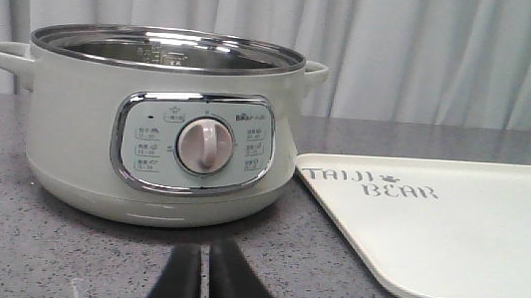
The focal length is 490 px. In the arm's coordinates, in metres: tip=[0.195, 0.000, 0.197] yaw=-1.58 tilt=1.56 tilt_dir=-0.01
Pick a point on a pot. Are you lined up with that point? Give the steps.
Pot: pixel (159, 127)
Going straight down, the gripper lands at: (201, 273)
Gap right in the image ≈ -0.021 m
Gap up in the image ≈ 0.219 m
Image right, in the arm's axes = (cos(yaw), sin(yaw)) = (cos(-1.58), sin(-1.58)) = (-0.009, -1.000)
Image up, in the arm's axes = (-sin(yaw), cos(yaw)) = (1.000, -0.009)
Move = gap right × image right + gap up × image up = -0.021 × (-0.009, -1.000) + 0.219 × (1.000, -0.009) = (0.219, 0.019) m
Target = tip + move = (0.195, 0.000) + (0.219, 0.019) = (0.414, 0.019) m
Length of the move = √(0.219² + 0.019²) = 0.220 m
Lined up (within 0.02 m)? 0.220 ≥ 0.02, so no
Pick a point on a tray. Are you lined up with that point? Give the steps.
Tray: pixel (438, 229)
Going straight down, the gripper lands at: (201, 273)
Gap right in the image ≈ 0.230 m
Gap up in the image ≈ 0.278 m
Image right, in the arm's axes = (cos(yaw), sin(yaw)) = (cos(-1.58), sin(-1.58)) = (-0.009, -1.000)
Image up, in the arm's axes = (-sin(yaw), cos(yaw)) = (1.000, -0.009)
Move = gap right × image right + gap up × image up = 0.230 × (-0.009, -1.000) + 0.278 × (1.000, -0.009) = (0.276, -0.233) m
Target = tip + move = (0.195, 0.000) + (0.276, -0.233) = (0.471, -0.233) m
Length of the move = √(0.276² + (-0.233)²) = 0.361 m
Lined up (within 0.02 m)? 0.361 ≥ 0.02, so no
